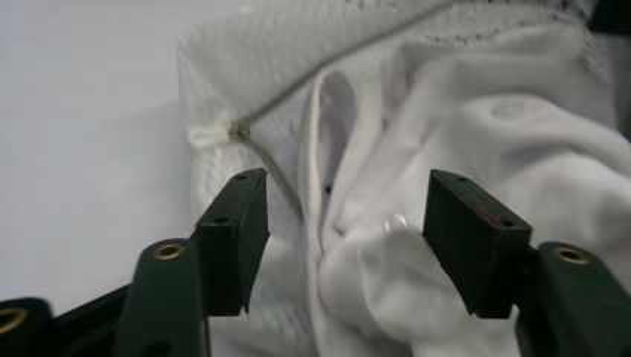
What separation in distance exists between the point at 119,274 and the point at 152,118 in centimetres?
10.6

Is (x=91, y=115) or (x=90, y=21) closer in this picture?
(x=91, y=115)

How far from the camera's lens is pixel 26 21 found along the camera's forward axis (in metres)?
0.246

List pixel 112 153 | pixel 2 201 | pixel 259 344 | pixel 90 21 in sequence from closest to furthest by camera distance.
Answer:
pixel 259 344 < pixel 2 201 < pixel 112 153 < pixel 90 21

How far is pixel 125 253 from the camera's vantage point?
0.135m

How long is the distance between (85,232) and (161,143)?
64 millimetres

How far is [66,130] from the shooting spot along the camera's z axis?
0.584ft

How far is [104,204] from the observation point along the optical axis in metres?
0.150

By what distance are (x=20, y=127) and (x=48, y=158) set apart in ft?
0.102

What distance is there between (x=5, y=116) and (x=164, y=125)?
0.080 metres

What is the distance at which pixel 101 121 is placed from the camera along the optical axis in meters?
0.189

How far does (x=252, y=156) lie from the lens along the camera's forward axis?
14.5cm

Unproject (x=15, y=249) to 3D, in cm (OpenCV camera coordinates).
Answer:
(-12.0, 2.8, 12.8)

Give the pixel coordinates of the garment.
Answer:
(386, 274)

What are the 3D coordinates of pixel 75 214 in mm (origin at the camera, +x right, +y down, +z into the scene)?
(-108, 16, 143)

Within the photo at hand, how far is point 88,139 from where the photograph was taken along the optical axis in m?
0.177

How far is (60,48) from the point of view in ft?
0.760

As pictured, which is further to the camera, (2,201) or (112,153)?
(112,153)
